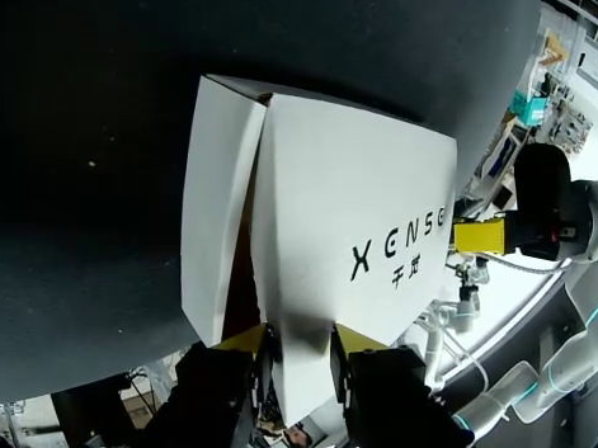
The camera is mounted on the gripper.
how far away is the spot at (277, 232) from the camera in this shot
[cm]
around 7.9 cm
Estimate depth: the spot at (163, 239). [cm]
around 12.1 cm
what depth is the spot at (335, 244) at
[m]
around 0.098 m
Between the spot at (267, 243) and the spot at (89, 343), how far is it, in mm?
around 147 mm
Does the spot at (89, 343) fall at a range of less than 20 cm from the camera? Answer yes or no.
yes
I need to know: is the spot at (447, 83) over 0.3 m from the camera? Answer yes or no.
no
